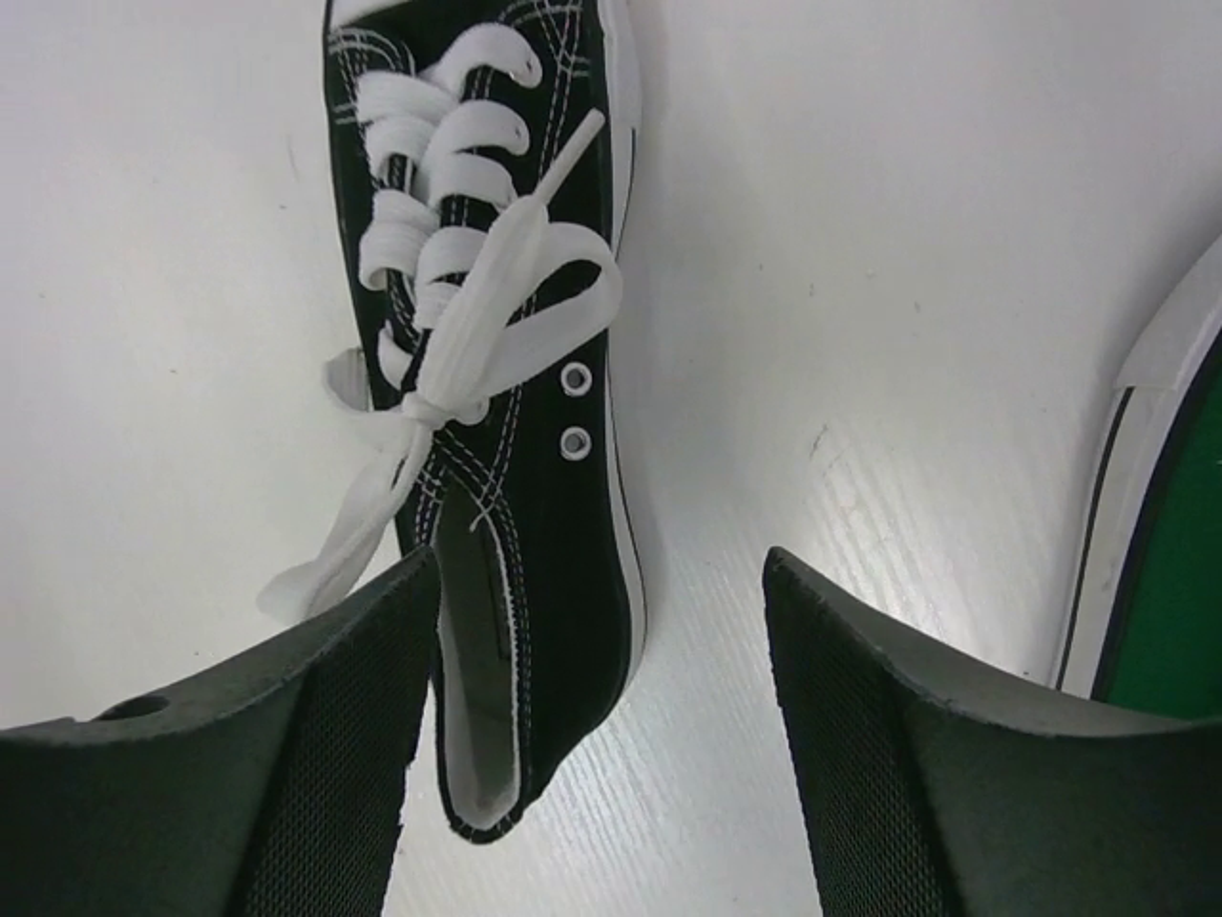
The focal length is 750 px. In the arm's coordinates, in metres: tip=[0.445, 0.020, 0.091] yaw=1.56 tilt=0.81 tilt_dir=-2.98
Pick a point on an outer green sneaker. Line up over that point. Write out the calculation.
Outer green sneaker: pixel (1142, 631)
Where the gripper would land: (647, 510)
Offset right in the image ≈ 0.123 m
Offset up in the image ≈ -0.024 m
Image right, in the arm's axes = (cos(yaw), sin(yaw)) = (cos(1.56), sin(1.56)) = (0.011, 1.000)
Image up, in the arm's axes = (-sin(yaw), cos(yaw)) = (-1.000, 0.011)
Move = offset right × image right + offset up × image up = 0.123 × (0.011, 1.000) + (-0.024) × (-1.000, 0.011) = (0.025, 0.123) m
Goal = tip + move = (0.445, 0.020) + (0.025, 0.123) = (0.470, 0.143) m
Length of the move = √(0.025² + 0.123²) = 0.126 m
Lined up to begin with (within 0.02 m)? 0.126 ≥ 0.02, so no
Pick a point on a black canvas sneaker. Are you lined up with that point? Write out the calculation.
Black canvas sneaker: pixel (482, 113)
Where the gripper would land: (647, 510)
Offset right in the image ≈ -0.027 m
Offset up in the image ≈ 0.096 m
Image right, in the arm's axes = (cos(yaw), sin(yaw)) = (cos(1.56), sin(1.56)) = (0.011, 1.000)
Image up, in the arm's axes = (-sin(yaw), cos(yaw)) = (-1.000, 0.011)
Move = offset right × image right + offset up × image up = -0.027 × (0.011, 1.000) + 0.096 × (-1.000, 0.011) = (-0.096, -0.026) m
Goal = tip + move = (0.445, 0.020) + (-0.096, -0.026) = (0.349, -0.006) m
Length of the move = √((-0.096)² + (-0.026)²) = 0.099 m
Lined up (within 0.02 m)? 0.099 ≥ 0.02, so no
